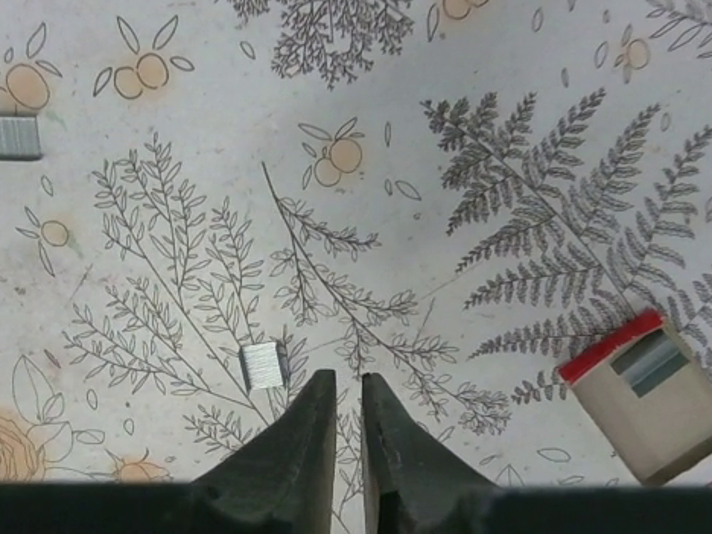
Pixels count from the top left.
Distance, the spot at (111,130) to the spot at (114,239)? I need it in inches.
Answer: 1.3 in
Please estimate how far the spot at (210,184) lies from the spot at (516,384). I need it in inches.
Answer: 4.8 in
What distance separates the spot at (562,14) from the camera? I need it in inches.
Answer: 7.0 in
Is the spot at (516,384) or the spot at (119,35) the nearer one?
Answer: the spot at (119,35)
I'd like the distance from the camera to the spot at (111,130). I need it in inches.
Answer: 7.1 in
